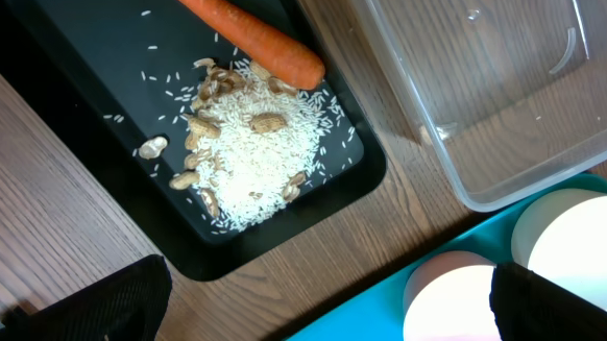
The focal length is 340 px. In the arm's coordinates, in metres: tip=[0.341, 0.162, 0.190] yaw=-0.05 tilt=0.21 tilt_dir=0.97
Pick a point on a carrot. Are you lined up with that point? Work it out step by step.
Carrot: pixel (273, 49)
Spot straight below the gripper: (305, 131)
Error right in the image ≈ -0.022 m
Error up in the image ≈ 0.064 m
Image right, in the arm's axes = (cos(yaw), sin(yaw)) = (cos(-0.05), sin(-0.05)) = (0.999, -0.050)
Image up, in the arm's axes = (-sin(yaw), cos(yaw)) = (0.050, 0.999)
Move = error right × image right + error up × image up = -0.022 × (0.999, -0.050) + 0.064 × (0.050, 0.999) = (-0.019, 0.065) m
New position = tip + move = (0.341, 0.162) + (-0.019, 0.065) = (0.322, 0.227) m
Distance to move = √((-0.019)² + 0.065²) = 0.068 m
Lined up (within 0.02 m)? 0.068 ≥ 0.02, so no
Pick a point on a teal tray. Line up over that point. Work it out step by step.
Teal tray: pixel (368, 318)
Spot straight below the gripper: (305, 131)
Error right in the image ≈ 0.063 m
Error up in the image ≈ -0.196 m
Image right, in the arm's axes = (cos(yaw), sin(yaw)) = (cos(-0.05), sin(-0.05)) = (0.999, -0.050)
Image up, in the arm's axes = (-sin(yaw), cos(yaw)) = (0.050, 0.999)
Move = error right × image right + error up × image up = 0.063 × (0.999, -0.050) + (-0.196) × (0.050, 0.999) = (0.053, -0.199) m
New position = tip + move = (0.341, 0.162) + (0.053, -0.199) = (0.394, -0.037) m
Distance to move = √(0.053² + (-0.199)²) = 0.206 m
Lined up to begin with (within 0.02 m)? 0.206 ≥ 0.02, so no
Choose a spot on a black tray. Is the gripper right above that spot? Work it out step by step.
Black tray: pixel (76, 6)
Spot straight below the gripper: (305, 131)
Error right in the image ≈ -0.163 m
Error up in the image ≈ 0.093 m
Image right, in the arm's axes = (cos(yaw), sin(yaw)) = (cos(-0.05), sin(-0.05)) = (0.999, -0.050)
Image up, in the arm's axes = (-sin(yaw), cos(yaw)) = (0.050, 0.999)
Move = error right × image right + error up × image up = -0.163 × (0.999, -0.050) + 0.093 × (0.050, 0.999) = (-0.158, 0.101) m
New position = tip + move = (0.341, 0.162) + (-0.158, 0.101) = (0.183, 0.263) m
Distance to move = √((-0.158)² + 0.101²) = 0.188 m
Lined up (within 0.02 m)? 0.188 ≥ 0.02, so no
